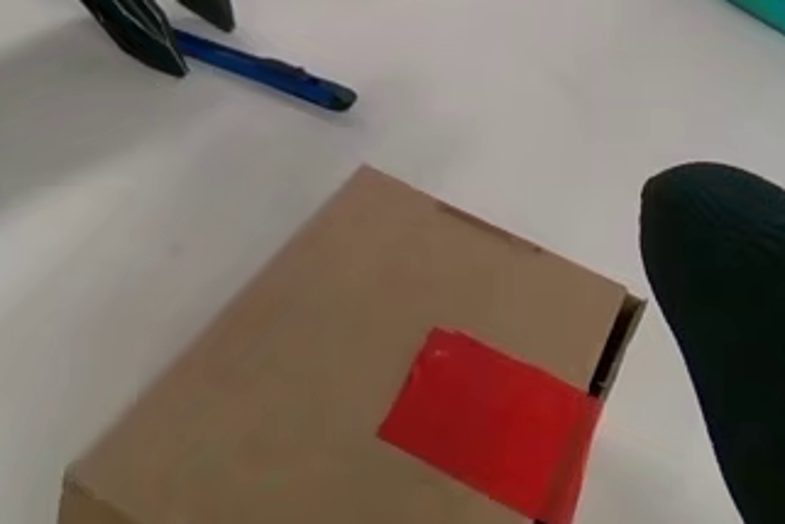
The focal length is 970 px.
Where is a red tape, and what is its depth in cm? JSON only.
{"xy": [502, 427], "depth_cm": 23.8}
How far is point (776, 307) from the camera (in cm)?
7.7
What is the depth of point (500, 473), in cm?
22.5
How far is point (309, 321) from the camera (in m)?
0.262
